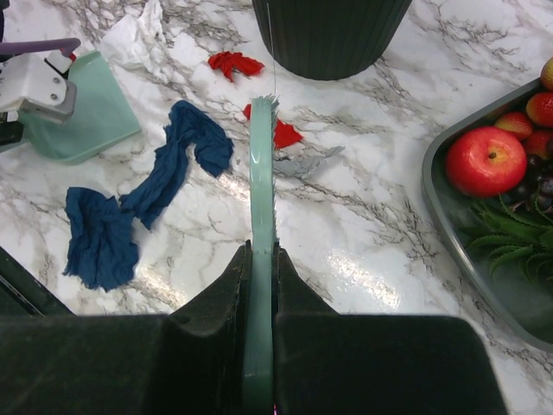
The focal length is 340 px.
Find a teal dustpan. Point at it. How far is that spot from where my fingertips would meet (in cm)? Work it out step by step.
Where the fingertips would meet: at (264, 254), depth ≈ 14.9 cm
Teal dustpan: at (104, 120), depth ≈ 45.9 cm
Ahead = object depth − fingertip depth = 45.9 − 14.9 = 31.0 cm
Right of the fingertips ≈ -23.1 cm
Down from the fingertips ≈ -14.0 cm
Straight-line distance = √(ahead² + right² + down²) = √(31.0² + (-23.1)² + (-14.0)²) = 41.1 cm
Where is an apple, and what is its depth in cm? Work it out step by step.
Pixel: (486, 157)
Edges: (473, 130), (497, 195)
Size in pixels = √((497 − 473)² + (195 − 130)²) = 69 px
Real size ≈ 7.4 cm
Depth = focal length × real size / size in pixels = 340 × 7.4 / 69 = 36.5 cm
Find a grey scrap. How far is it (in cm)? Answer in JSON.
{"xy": [300, 168], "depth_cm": 41.9}
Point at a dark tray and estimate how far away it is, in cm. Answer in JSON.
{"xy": [521, 302], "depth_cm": 37.8}
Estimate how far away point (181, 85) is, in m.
0.462
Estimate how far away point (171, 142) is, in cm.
42.5
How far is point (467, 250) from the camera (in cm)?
36.3
